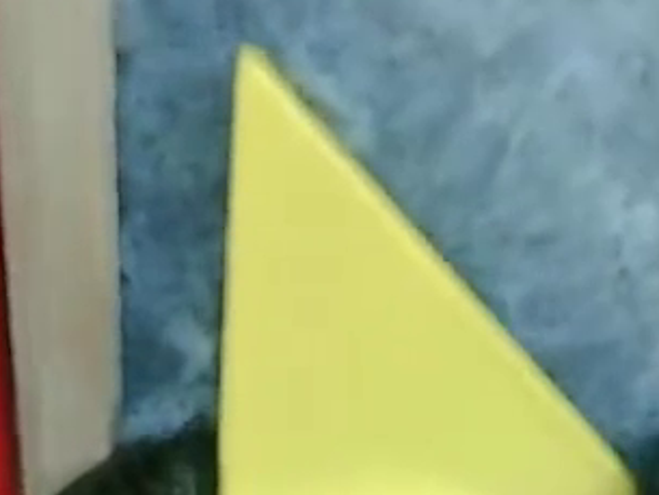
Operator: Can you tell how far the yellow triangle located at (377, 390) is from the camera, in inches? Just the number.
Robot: 4.2
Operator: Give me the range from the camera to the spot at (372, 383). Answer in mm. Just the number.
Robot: 106
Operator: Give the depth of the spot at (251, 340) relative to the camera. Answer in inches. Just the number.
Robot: 4.1
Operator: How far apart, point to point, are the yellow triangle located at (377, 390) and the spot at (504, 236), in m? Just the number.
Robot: 0.022
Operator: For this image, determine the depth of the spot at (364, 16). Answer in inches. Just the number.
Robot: 3.9
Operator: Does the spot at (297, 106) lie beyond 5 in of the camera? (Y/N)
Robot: N.
